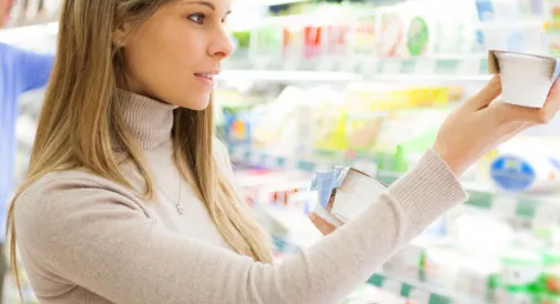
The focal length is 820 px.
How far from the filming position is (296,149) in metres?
2.75

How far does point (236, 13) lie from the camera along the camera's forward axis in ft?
11.5

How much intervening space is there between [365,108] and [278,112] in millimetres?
385

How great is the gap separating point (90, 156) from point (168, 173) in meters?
0.21

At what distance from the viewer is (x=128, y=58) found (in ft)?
4.64

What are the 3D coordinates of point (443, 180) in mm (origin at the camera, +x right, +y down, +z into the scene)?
(229, 40, 1148)

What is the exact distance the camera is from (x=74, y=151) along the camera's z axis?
136 centimetres

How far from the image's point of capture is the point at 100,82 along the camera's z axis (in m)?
1.35

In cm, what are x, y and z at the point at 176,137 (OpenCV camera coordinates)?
(-20, -3, 161)

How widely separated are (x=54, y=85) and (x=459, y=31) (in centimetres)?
117

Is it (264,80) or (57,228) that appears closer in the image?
(57,228)

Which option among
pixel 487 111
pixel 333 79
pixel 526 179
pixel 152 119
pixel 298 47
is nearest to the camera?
pixel 487 111

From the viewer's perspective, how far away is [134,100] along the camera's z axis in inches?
56.6

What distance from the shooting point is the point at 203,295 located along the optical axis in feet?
3.77

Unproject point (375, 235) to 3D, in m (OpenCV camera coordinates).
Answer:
(0.13, 0.12, 1.13)

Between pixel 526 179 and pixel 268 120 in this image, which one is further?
pixel 268 120

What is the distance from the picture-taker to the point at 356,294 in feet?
9.06

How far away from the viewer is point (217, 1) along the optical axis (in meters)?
1.37

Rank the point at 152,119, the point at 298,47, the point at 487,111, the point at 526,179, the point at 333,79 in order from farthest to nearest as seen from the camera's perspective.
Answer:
the point at 333,79 > the point at 298,47 > the point at 526,179 > the point at 152,119 > the point at 487,111

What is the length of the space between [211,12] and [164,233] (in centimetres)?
39

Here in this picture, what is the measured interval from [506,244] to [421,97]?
0.65m

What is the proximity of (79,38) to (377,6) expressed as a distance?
183 cm

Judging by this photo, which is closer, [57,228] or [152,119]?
[57,228]
